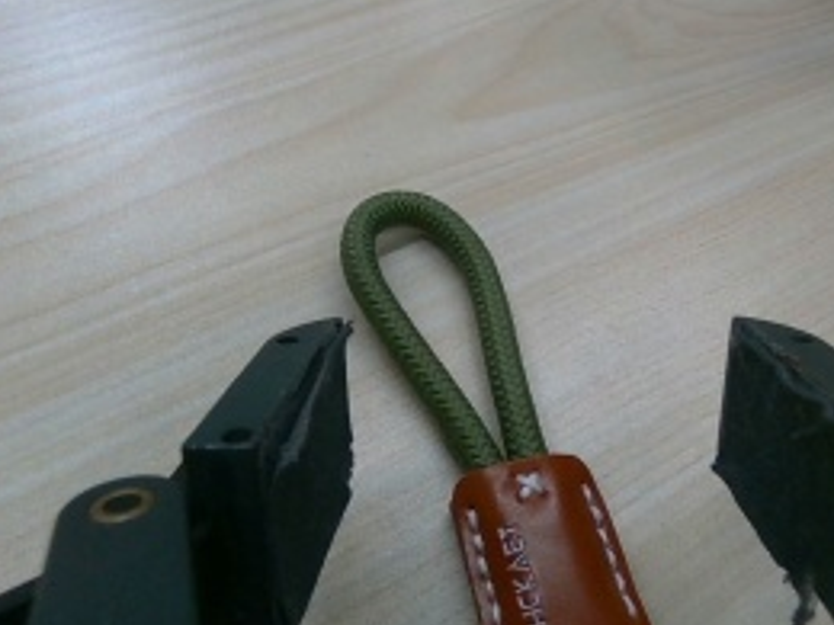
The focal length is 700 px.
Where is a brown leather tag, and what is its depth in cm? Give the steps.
Position in the image: (559, 604)
Opposite edges: (478, 604), (627, 567)
Span in pixels = sqrt((627 - 478)**2 + (604 - 567)**2) = 154 px
True span ~ 2.4 cm
Distance from the camera = focal length * true span / span in pixels = 700 * 2.4 / 154 = 10.9 cm
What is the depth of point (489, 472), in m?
0.12
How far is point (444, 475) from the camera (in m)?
0.12
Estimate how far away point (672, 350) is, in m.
0.14
